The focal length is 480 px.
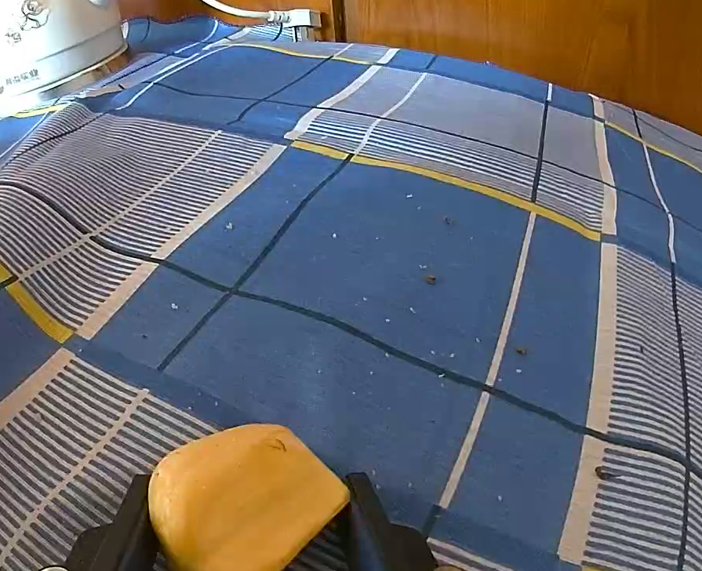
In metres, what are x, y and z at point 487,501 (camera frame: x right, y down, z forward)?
(0.040, 0.057, 0.119)

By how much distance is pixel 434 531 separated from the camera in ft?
0.369

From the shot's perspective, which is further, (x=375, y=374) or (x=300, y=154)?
(x=300, y=154)

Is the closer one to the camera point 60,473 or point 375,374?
point 60,473

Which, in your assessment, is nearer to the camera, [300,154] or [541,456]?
[541,456]

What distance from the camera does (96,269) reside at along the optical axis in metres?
0.179

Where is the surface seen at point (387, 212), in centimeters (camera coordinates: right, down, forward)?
(1.7, -3.2, 21.3)

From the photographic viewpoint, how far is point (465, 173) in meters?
0.239

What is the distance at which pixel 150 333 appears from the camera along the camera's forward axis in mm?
155

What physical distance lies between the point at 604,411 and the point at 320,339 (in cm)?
10.0

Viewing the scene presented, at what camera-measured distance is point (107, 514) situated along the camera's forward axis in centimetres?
10.5

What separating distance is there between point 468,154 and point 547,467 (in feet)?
0.576

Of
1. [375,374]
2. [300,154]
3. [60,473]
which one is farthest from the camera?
[300,154]

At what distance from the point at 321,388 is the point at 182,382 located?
4.4cm

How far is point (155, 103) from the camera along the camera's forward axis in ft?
0.978

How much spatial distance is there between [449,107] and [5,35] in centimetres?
36.3

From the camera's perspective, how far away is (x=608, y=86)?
1.213 ft

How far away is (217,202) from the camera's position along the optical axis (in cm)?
21.6

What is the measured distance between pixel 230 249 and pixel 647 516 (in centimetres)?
17.9

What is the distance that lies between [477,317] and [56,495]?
149mm

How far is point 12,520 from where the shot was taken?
9.8 centimetres

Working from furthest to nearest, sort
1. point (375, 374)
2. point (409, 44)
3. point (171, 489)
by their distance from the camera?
point (409, 44) → point (375, 374) → point (171, 489)

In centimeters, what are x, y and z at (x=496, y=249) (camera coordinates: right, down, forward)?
(6.2, -1.6, 19.8)
